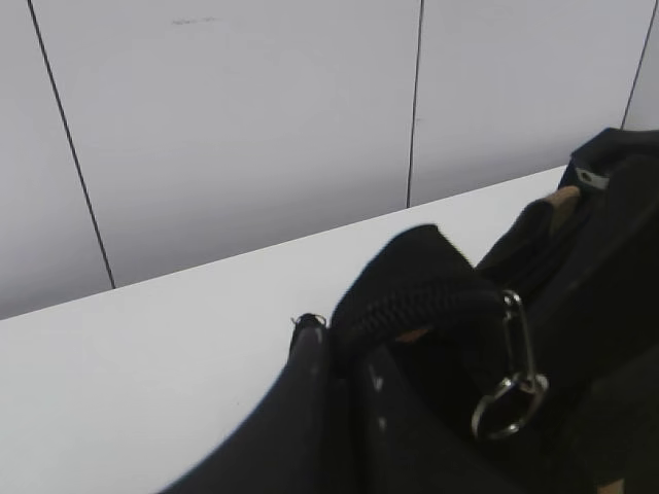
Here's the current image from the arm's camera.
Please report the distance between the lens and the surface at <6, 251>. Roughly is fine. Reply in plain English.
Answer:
The surface at <6, 251> is at a depth of 50cm.
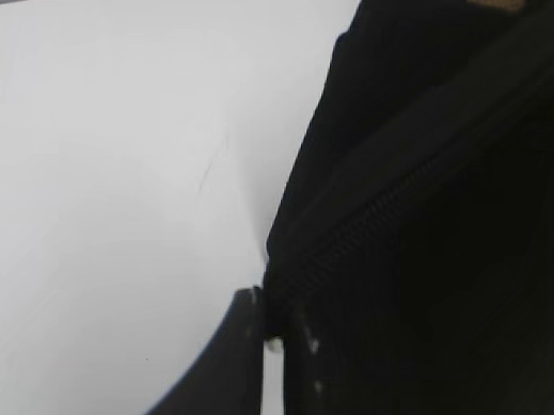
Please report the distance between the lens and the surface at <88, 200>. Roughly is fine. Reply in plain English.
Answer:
The surface at <88, 200> is at a depth of 33cm.
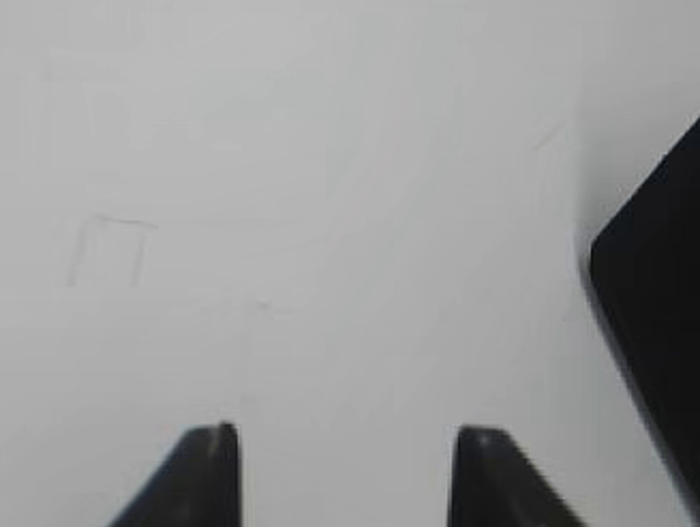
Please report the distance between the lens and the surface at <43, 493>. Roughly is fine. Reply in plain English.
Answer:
The surface at <43, 493> is at a depth of 37cm.
